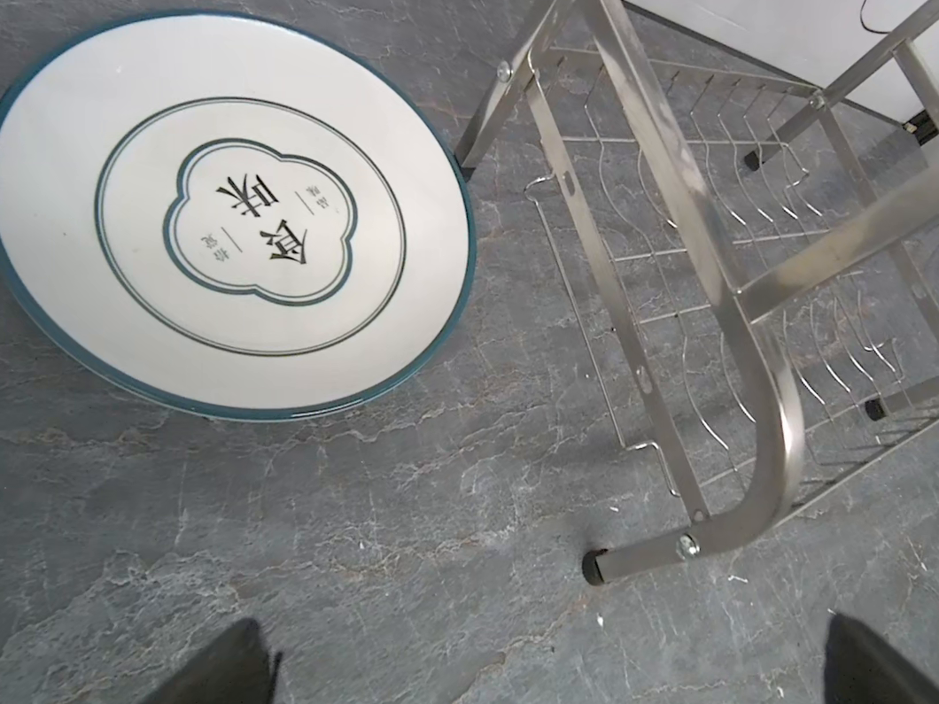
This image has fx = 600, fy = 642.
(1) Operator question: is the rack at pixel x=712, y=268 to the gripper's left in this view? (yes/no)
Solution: No
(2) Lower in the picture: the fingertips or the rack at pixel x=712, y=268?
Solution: The fingertips
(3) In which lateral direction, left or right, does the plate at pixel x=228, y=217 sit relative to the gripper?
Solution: Left
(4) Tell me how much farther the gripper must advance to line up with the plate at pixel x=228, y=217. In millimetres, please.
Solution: 205 millimetres
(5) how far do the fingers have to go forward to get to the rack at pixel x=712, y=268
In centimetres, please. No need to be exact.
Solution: 13 centimetres
